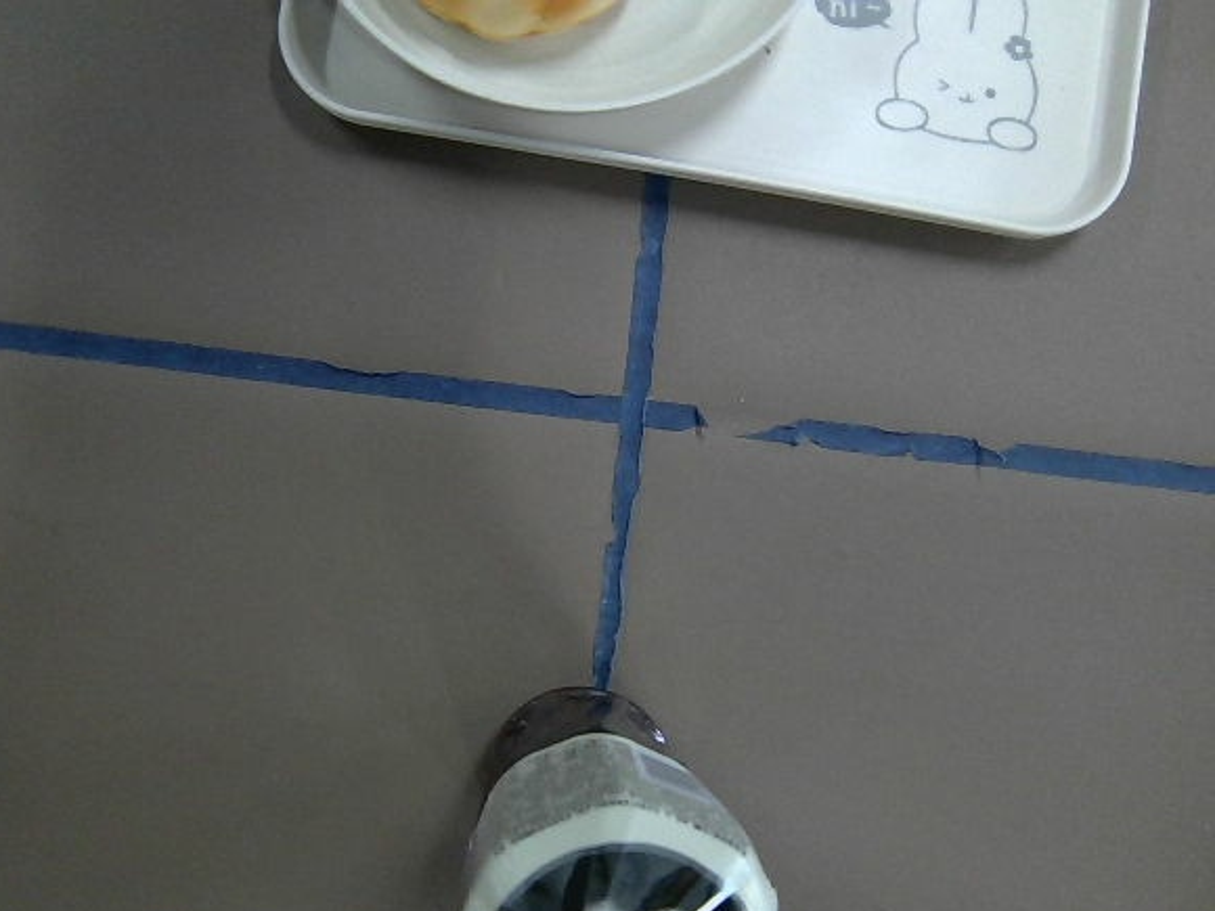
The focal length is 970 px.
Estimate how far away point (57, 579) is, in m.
0.343
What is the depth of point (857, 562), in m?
0.348
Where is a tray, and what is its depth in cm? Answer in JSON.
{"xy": [845, 116], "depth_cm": 35.7}
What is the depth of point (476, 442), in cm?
34.9
